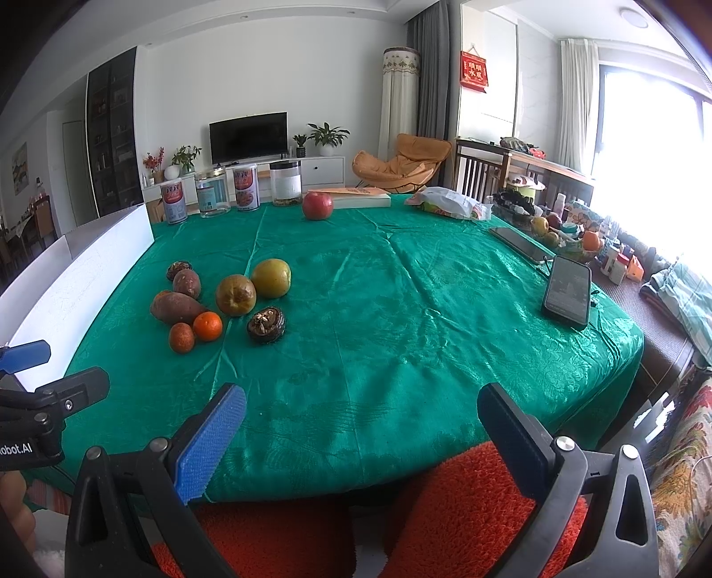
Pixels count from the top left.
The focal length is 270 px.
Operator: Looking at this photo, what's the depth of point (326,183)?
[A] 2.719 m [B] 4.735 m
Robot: [A]
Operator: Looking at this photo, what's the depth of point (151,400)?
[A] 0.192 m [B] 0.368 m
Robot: [A]
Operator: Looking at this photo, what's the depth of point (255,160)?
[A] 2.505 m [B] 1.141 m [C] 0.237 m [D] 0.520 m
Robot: [A]
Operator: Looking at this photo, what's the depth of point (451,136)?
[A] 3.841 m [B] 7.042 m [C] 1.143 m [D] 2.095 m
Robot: [D]
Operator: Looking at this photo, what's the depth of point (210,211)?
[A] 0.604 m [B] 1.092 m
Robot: [A]
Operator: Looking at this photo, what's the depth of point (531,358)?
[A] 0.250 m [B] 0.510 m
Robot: [A]
